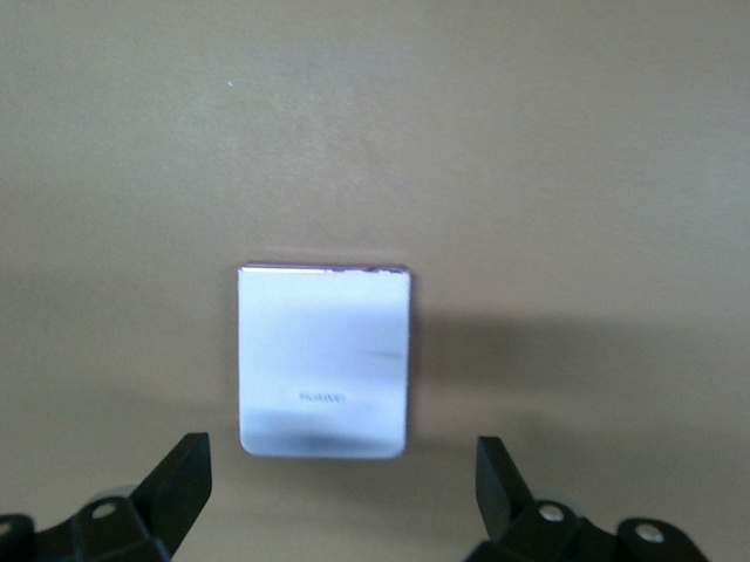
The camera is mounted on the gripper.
[INFO] the phone depth: 19.8 cm
[INFO] required jaw opening for the phone: 7.5 cm
